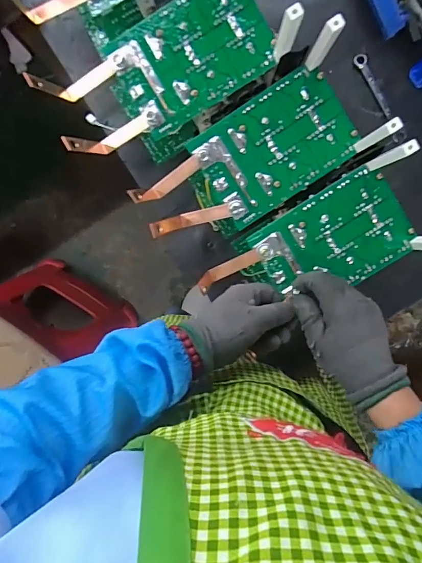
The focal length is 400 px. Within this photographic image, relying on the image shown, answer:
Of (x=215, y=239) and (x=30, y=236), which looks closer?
(x=215, y=239)

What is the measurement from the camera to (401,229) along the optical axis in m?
0.444

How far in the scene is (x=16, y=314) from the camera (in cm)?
89.7

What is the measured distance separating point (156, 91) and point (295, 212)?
0.200m

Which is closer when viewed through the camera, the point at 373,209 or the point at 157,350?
the point at 157,350

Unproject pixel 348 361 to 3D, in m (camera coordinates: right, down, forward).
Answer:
(0.133, 0.077, 0.383)

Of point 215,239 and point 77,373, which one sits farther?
point 215,239

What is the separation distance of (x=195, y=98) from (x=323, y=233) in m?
0.204

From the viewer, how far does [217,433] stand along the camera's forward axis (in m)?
0.284

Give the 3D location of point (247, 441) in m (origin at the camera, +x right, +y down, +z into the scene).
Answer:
(0.025, 0.111, 0.275)

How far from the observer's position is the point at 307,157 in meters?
0.436

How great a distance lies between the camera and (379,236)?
44.5 centimetres

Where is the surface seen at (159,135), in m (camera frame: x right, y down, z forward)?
(-0.057, -0.160, 0.432)

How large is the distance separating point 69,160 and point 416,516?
1248 mm

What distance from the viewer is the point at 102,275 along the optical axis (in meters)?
1.286

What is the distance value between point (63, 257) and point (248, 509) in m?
1.196

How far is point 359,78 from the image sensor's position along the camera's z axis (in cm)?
55.1

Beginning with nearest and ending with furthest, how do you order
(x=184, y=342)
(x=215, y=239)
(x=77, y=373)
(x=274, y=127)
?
(x=77, y=373) → (x=184, y=342) → (x=274, y=127) → (x=215, y=239)

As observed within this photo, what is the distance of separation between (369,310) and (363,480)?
0.641ft

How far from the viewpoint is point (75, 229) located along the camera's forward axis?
1.290 meters

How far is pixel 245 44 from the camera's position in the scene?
421 mm

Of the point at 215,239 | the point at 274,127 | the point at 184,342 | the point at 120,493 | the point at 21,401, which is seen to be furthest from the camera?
the point at 215,239

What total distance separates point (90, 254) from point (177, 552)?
1.169 metres
